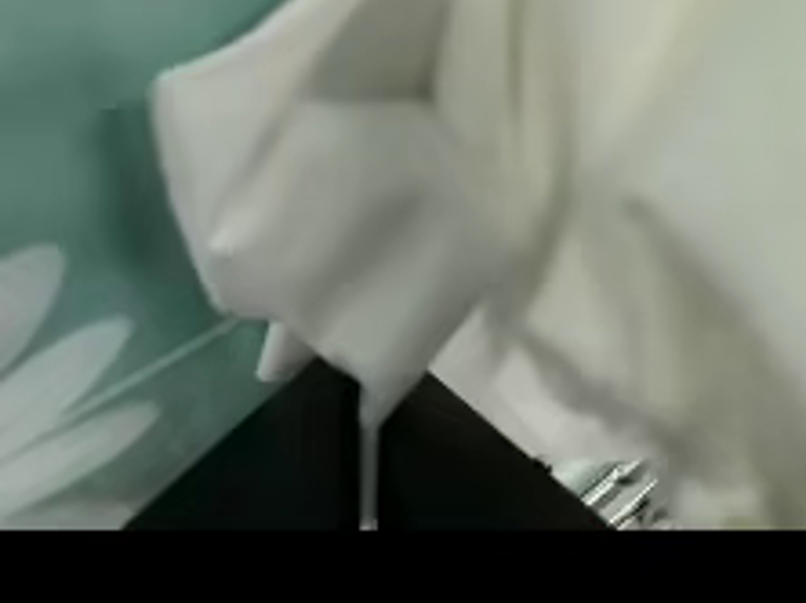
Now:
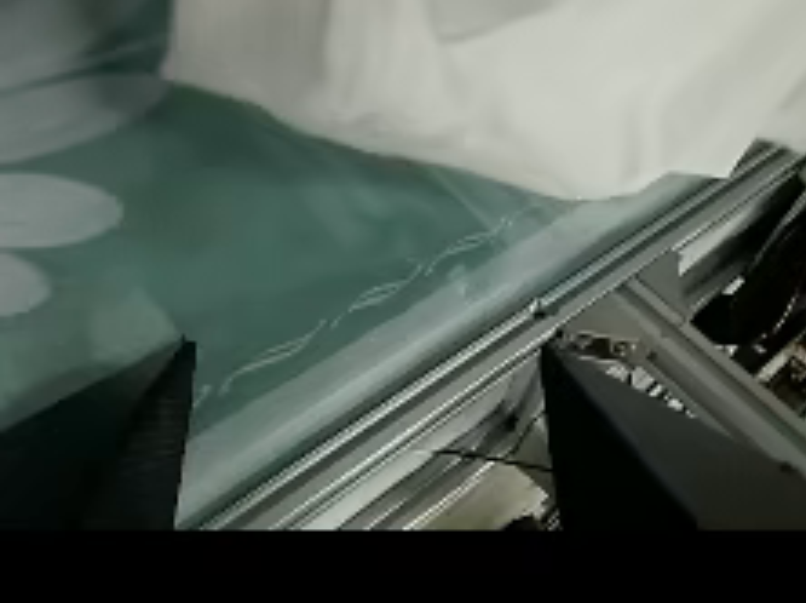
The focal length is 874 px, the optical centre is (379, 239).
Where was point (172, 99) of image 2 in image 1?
moved
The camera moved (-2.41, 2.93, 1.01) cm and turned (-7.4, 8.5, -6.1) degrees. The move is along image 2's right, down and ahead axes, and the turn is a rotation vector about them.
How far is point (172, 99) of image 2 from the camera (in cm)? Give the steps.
In image 1: it moved, so can't triangulate
Estimated depth ~ 15.5 cm
